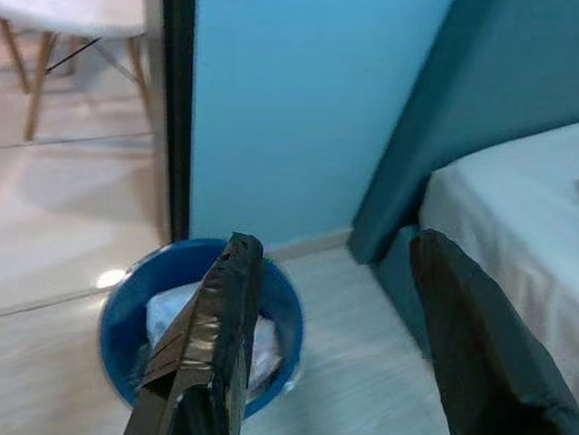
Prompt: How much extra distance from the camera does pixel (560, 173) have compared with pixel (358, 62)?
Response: around 134 millimeters

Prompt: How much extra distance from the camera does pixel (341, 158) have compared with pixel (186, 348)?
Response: around 787 millimeters

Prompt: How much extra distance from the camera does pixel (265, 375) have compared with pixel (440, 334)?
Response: around 591 millimeters

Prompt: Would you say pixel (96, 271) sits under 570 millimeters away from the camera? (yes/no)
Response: no

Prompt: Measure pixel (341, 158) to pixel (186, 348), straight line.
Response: around 808 millimeters

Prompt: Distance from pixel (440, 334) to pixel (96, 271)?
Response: around 968 millimeters

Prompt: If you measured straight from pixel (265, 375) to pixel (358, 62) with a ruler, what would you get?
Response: around 518 millimeters

